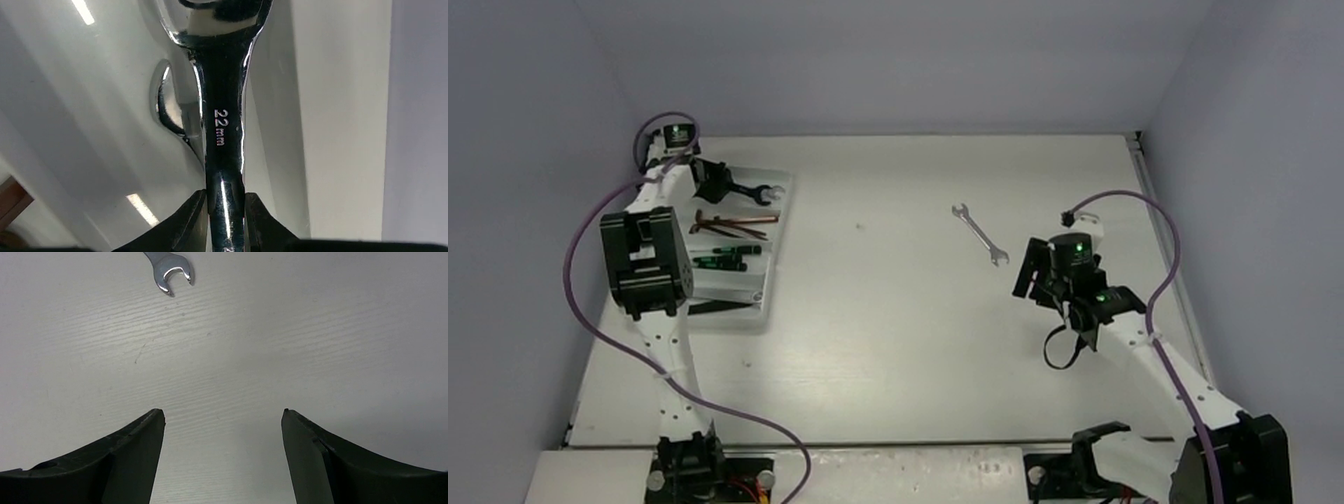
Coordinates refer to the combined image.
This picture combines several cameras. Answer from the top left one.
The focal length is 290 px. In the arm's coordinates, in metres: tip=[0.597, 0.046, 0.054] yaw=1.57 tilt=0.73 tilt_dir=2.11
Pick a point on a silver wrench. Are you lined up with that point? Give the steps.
Silver wrench: pixel (224, 141)
Going straight down, the gripper lands at: (207, 182)
Error right in the image ≈ -0.008 m (measured in the arm's xy plane; from this camera angle, the point appears right of the landing spot)
Error up in the image ≈ 0.038 m
Image right, in the arm's axes = (cos(yaw), sin(yaw)) = (cos(1.57), sin(1.57)) = (0.001, 1.000)
Image up, in the arm's axes = (-sin(yaw), cos(yaw)) = (-1.000, 0.001)
Move = error right × image right + error up × image up = -0.008 × (0.001, 1.000) + 0.038 × (-1.000, 0.001) = (-0.038, -0.008) m
Target = tip + move = (0.597, 0.046) + (-0.038, -0.008) = (0.559, 0.038) m
Distance to move = √((-0.038)² + (-0.008)²) = 0.039 m
Lined up (within 0.02 m)? 0.039 ≥ 0.02, so no
